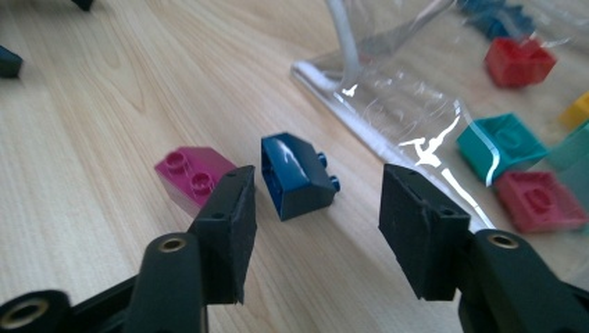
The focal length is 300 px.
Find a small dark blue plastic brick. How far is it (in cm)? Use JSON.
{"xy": [295, 172], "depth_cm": 13.5}
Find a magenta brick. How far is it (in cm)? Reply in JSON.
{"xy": [193, 178], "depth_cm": 12.9}
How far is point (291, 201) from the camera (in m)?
0.14
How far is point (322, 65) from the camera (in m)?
0.22
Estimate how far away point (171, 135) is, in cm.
18.0
